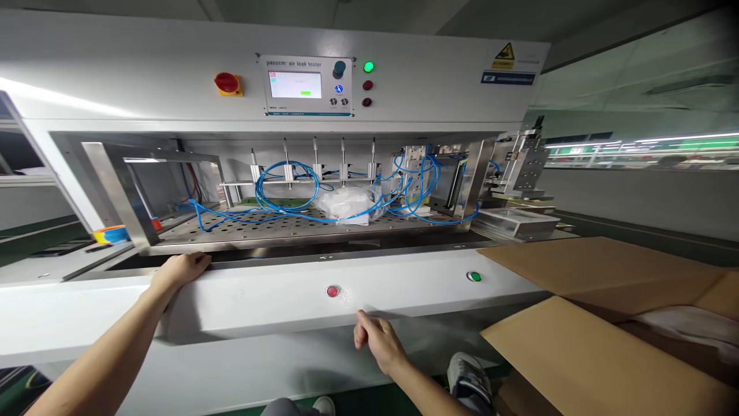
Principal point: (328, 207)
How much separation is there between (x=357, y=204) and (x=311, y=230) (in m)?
0.225

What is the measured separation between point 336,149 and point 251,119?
2.438 ft

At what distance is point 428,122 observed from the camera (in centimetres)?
67.2

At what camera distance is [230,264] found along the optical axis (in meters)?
0.529

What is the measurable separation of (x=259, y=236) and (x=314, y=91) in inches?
24.88

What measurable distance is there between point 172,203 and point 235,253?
0.517 meters

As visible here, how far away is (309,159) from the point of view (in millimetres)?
1052

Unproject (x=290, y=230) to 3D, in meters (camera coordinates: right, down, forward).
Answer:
(-0.130, 0.107, 0.622)

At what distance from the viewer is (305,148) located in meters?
0.981

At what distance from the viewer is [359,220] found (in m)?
0.645

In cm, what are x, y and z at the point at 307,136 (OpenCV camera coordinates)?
(-10.1, -44.4, 86.6)

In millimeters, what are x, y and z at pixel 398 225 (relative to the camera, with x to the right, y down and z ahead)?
(251, 89, 651)

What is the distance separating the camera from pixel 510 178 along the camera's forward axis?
616 millimetres

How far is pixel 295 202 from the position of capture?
0.995 metres

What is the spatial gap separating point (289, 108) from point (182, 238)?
65.0cm

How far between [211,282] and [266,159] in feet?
4.448

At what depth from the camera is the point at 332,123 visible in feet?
2.026

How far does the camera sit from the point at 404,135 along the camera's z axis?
1092 mm
